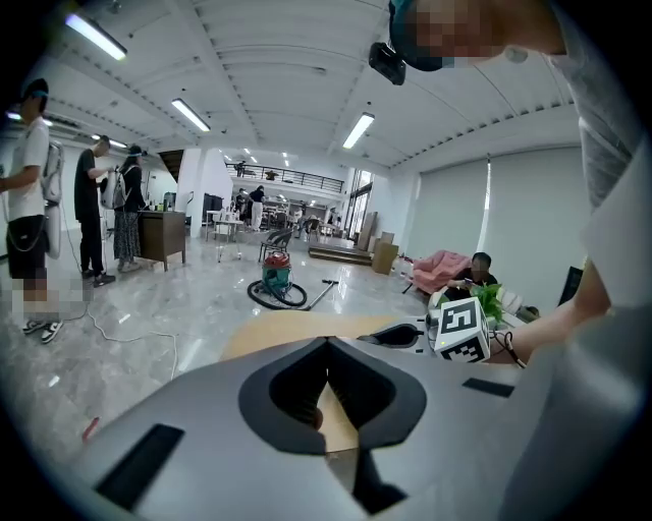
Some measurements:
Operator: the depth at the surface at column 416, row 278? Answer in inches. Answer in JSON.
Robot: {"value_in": 84.4}
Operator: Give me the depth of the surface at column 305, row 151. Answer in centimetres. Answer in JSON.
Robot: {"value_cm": 346.3}
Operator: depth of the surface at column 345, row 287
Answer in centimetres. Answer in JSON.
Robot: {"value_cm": 226.8}
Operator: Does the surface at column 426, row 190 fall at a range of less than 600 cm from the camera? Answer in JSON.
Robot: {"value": true}
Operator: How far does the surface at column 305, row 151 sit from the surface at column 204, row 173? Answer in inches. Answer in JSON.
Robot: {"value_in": 113.0}
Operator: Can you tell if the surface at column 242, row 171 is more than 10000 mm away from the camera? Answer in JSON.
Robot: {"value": false}
